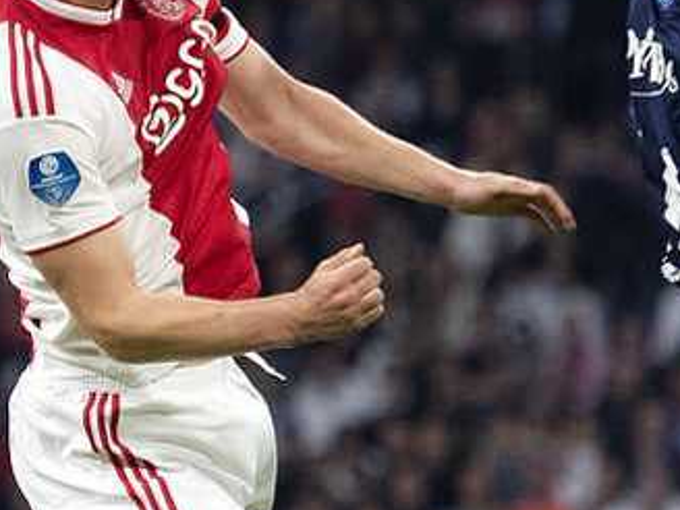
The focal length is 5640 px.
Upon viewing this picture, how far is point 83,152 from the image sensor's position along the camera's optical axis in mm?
10546

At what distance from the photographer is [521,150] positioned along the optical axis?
30155 millimetres

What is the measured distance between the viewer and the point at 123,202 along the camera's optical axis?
1097 cm

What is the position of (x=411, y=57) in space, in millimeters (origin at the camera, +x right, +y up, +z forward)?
(413, 1144, 32543)

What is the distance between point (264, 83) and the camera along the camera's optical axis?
12.0 m

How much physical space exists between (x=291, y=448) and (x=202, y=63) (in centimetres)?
1756

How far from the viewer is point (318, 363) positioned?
29604 millimetres

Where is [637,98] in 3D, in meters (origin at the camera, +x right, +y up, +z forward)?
(0.60, 0.32, 11.43)

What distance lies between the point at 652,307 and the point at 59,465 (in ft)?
57.2

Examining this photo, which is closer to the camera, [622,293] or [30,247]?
[30,247]

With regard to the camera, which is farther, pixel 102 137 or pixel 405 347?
pixel 405 347

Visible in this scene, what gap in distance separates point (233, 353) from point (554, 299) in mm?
18494

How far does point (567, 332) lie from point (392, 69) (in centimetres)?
417

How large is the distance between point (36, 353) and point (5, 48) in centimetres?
110

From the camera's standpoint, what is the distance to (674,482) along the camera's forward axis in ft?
86.6

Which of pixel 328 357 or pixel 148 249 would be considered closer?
pixel 148 249

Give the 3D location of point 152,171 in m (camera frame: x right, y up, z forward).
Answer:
(-0.37, 0.17, 11.12)

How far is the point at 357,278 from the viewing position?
1022cm

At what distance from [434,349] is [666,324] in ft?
4.46

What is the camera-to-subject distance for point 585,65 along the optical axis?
31045 mm

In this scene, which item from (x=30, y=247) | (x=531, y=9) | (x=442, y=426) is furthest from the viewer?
(x=531, y=9)

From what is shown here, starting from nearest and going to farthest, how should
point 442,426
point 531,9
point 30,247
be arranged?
point 30,247
point 442,426
point 531,9

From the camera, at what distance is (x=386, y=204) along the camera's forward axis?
29986 mm
